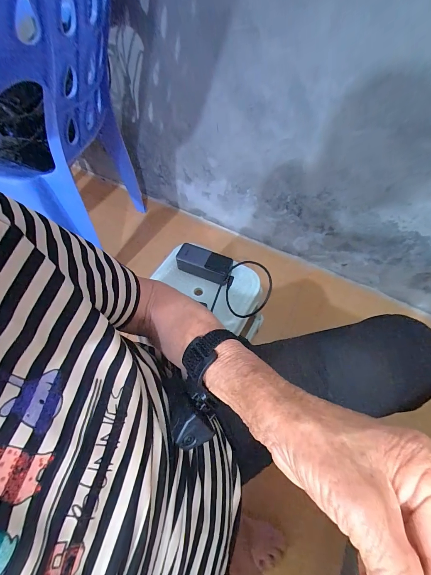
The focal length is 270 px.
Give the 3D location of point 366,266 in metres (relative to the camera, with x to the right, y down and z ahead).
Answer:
(0.514, -0.072, 0.920)

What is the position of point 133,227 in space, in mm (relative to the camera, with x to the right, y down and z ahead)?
(-341, -251, 1125)

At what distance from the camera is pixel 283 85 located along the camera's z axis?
2.332 feet

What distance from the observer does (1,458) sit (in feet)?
0.483

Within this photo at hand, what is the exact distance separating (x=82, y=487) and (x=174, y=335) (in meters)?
0.133

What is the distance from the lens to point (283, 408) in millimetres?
165

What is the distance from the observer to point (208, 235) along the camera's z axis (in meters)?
1.107

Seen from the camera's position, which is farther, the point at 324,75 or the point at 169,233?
the point at 169,233

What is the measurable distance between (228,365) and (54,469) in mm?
129

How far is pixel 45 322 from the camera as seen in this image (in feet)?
0.583

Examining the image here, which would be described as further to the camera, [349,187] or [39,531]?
[349,187]

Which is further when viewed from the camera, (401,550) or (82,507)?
(82,507)

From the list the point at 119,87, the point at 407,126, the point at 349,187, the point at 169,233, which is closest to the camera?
the point at 407,126

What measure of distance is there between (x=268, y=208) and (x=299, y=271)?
0.261 metres

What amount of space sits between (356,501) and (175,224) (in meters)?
1.105

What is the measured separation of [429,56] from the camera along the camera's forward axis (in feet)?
1.713

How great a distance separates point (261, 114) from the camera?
2.478 ft

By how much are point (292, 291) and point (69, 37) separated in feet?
2.806

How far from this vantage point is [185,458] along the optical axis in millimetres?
254

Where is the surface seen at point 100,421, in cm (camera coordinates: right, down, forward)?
(-7.9, 9.3, 18.6)

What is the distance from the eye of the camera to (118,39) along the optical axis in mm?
704

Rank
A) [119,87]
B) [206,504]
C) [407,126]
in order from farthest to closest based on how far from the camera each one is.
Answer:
1. [119,87]
2. [407,126]
3. [206,504]

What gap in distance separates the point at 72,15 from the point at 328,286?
95.2 cm
